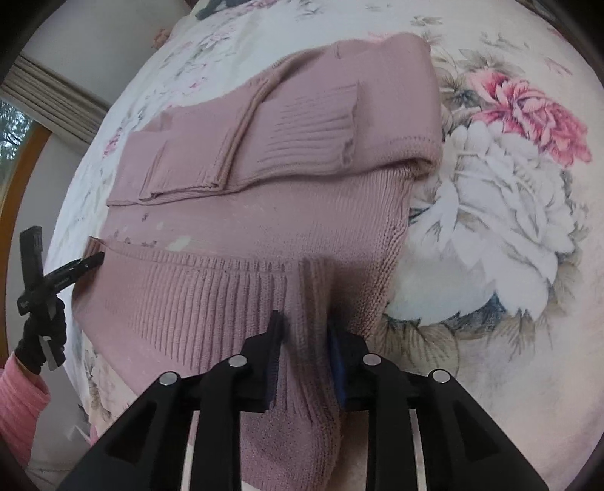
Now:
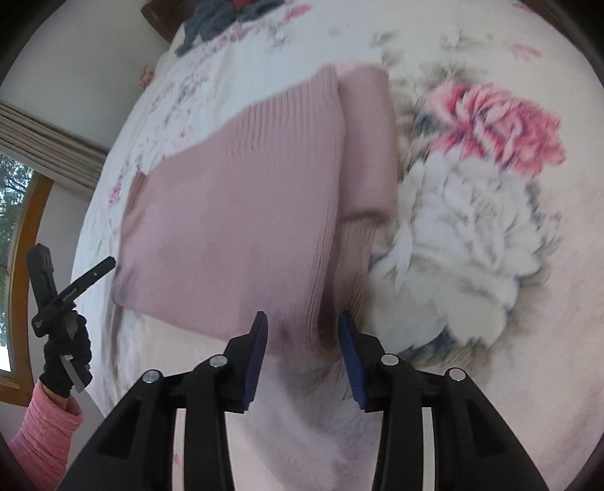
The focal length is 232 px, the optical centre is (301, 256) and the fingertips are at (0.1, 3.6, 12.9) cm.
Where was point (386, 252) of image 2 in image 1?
[428, 206]
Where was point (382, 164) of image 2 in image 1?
[427, 116]
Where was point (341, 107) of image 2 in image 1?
[384, 64]
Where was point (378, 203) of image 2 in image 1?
[423, 150]
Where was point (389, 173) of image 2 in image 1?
[434, 126]
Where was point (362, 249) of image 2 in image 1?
[402, 199]
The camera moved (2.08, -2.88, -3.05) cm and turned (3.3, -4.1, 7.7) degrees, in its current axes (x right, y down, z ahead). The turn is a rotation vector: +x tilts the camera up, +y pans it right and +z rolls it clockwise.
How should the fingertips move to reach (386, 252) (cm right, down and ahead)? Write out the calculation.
Same point in image 1: (428, 206)
Lens distortion: too large to triangulate
Depth ≈ 13.6 cm
Right of the camera ≈ 5.3 cm
Down from the camera ≈ -0.3 cm
From the fingertips = (right, down, depth) − fingertips = (5.3, -0.3, 13.6) − (0.1, 3.6, 12.9) = (5.2, -3.9, 0.7) cm
Is that point where the fingertips would close? no
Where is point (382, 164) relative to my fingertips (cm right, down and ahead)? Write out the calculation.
Same point in image 1: (427, 116)
Lens distortion: too large to triangulate
Depth ≈ 13.9 cm
Right of the camera ≈ 5.4 cm
Down from the camera ≈ -6.1 cm
From the fingertips = (right, down, depth) − fingertips = (5.4, -6.1, 13.9) − (0.1, 3.6, 12.9) = (5.3, -9.7, 1.0) cm
Is that point where the fingertips would close? no
